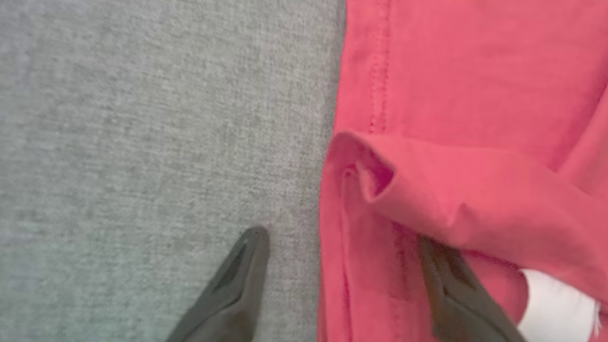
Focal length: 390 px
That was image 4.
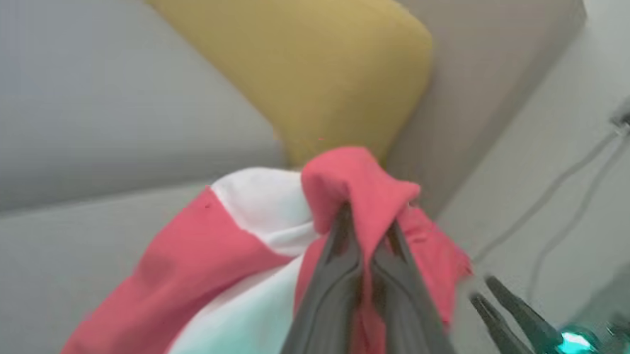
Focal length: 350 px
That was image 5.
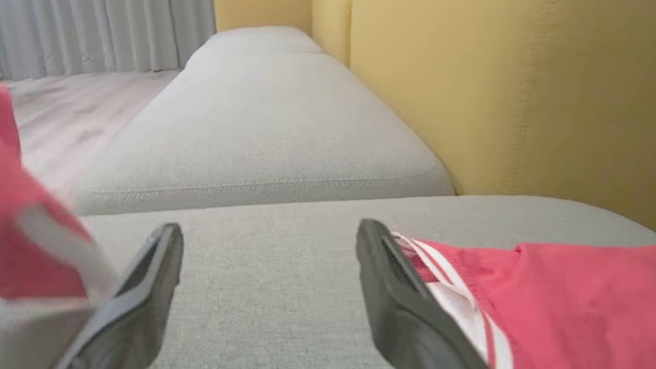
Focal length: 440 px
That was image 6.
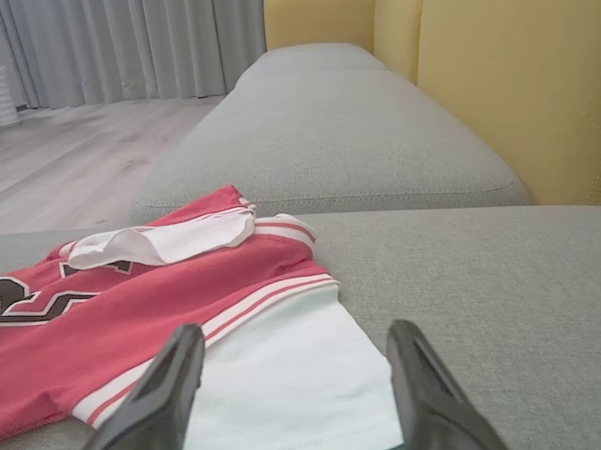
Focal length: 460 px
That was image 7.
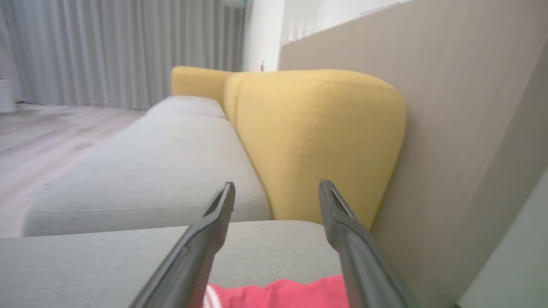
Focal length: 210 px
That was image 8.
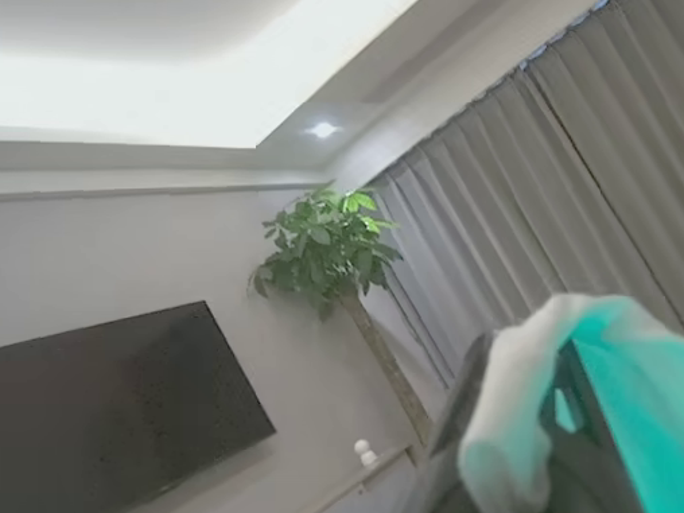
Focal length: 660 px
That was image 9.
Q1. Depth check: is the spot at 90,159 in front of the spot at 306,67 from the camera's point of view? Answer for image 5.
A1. yes

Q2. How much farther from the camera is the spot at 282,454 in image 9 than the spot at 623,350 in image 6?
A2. 2935 mm

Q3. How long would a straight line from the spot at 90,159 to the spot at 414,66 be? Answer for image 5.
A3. around 692 mm

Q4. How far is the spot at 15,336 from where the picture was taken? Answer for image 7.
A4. around 237 mm

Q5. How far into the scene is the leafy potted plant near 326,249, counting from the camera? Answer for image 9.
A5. around 3888 mm

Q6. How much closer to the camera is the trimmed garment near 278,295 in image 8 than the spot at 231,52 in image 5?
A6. 685 mm

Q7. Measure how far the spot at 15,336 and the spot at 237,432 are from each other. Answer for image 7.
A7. around 138 mm

